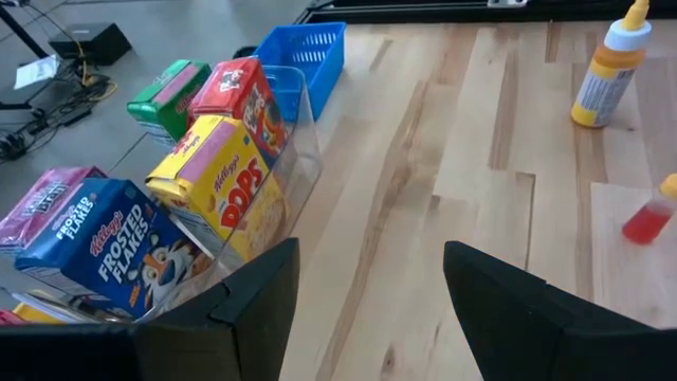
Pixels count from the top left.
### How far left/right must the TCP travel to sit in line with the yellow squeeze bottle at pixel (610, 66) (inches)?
Just about 8.7 inches to the right.

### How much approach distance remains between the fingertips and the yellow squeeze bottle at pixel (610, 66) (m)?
Close to 0.215 meters.

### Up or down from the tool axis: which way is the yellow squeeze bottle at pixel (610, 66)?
The gripper should go up.

